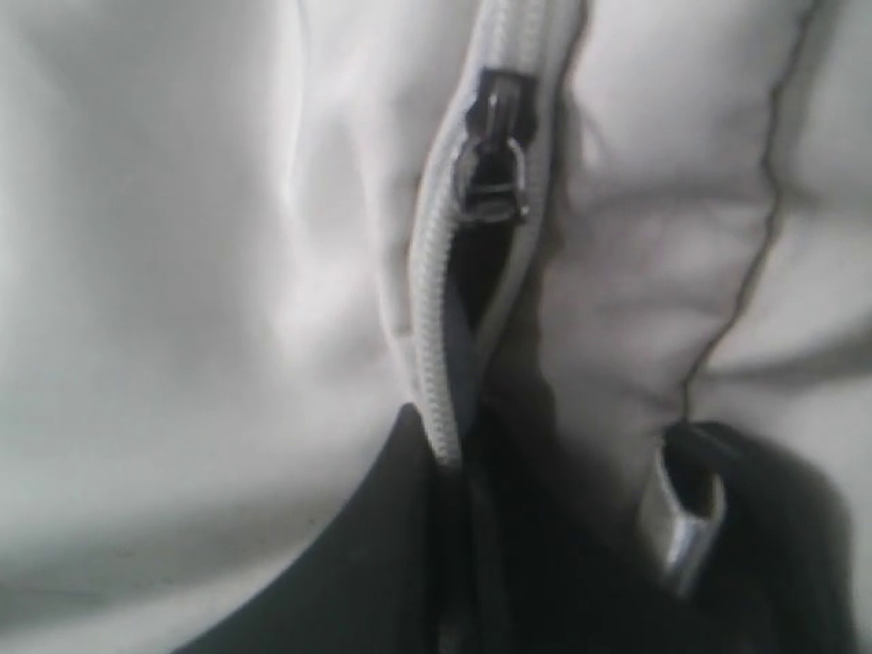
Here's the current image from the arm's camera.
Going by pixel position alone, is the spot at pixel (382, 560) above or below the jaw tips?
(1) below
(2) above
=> 1
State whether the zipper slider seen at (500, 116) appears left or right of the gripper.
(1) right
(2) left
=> 1
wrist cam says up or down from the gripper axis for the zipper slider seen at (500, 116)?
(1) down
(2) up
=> 2
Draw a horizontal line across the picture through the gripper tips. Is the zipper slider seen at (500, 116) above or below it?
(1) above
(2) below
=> 1
